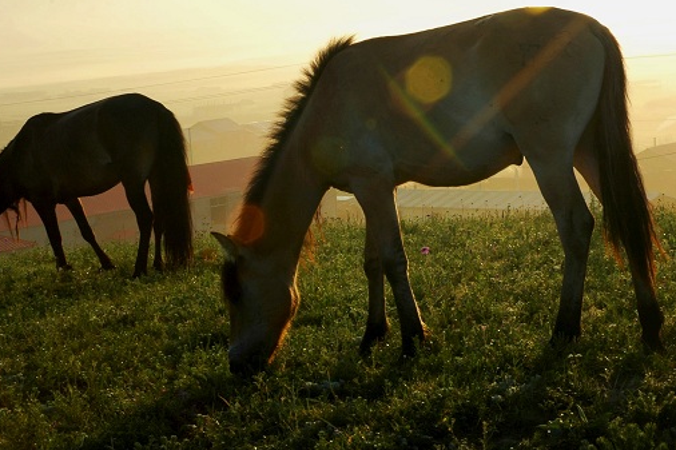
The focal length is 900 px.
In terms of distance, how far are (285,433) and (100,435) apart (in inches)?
47.3

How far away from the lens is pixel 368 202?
21.4ft

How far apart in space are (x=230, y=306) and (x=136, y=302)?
2.25 m

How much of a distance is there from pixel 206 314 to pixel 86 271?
370cm

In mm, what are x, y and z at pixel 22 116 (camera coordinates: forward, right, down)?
(9112, -3275, -1120)

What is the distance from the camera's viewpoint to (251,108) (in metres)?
7.65

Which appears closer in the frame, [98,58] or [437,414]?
[437,414]

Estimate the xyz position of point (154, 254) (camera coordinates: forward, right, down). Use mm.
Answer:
(11255, -2325, 373)

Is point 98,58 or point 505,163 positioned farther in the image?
point 98,58

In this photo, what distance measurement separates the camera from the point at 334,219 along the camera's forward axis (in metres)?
12.7

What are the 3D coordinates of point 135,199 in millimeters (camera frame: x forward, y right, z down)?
(10719, -2447, -306)

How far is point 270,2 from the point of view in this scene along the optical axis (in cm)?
684

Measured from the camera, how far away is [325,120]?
6634 millimetres

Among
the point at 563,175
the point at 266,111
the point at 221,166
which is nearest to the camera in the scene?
the point at 563,175

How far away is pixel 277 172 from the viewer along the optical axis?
680cm

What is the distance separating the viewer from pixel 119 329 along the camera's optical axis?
7.66 meters

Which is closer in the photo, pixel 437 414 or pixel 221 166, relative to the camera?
pixel 437 414

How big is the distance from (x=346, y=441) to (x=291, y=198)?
7.69 feet

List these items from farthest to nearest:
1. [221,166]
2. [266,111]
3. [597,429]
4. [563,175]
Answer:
[221,166] → [266,111] → [563,175] → [597,429]

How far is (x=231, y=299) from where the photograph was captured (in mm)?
6484

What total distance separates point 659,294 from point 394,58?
8.68ft

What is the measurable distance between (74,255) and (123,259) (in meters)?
1.12

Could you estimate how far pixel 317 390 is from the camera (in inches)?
230
